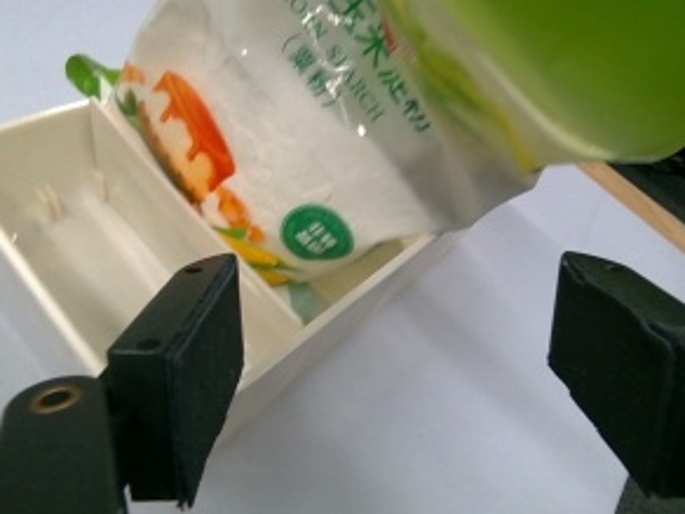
### Is the spot at (191, 242) out past 12 in from the camera?
A) Yes B) No
B) No

### Please compare the starch bag at (327, 120) and the spot at (416, 64) and say which is nearer to the camera.
A) the spot at (416, 64) B) the starch bag at (327, 120)
A) the spot at (416, 64)

### how far away is the spot at (256, 193) from the camera in this shot
A) 12.6 in B) 23.0 in C) 6.9 in D) 3.8 in
C) 6.9 in

### How far into the scene is the spot at (543, 348), counting from the camera?
A) 11.6 in B) 5.7 in C) 23.3 in D) 46.9 in
A) 11.6 in

### Would you say the spot at (188, 8) sits under 8 in away from the camera?
A) No B) Yes
B) Yes

### Let me know the depth of the spot at (324, 381).
A) 9.3 in B) 5.6 in
A) 9.3 in

### Estimate the real-world distance between the starch bag at (327, 120) and the spot at (543, 348).
A) 2.8 in B) 1.6 in C) 8.1 in D) 4.8 in
C) 8.1 in

### Work out how far the spot at (416, 64) is from the spot at (188, 8).
A) 5.7 in B) 3.1 in
B) 3.1 in

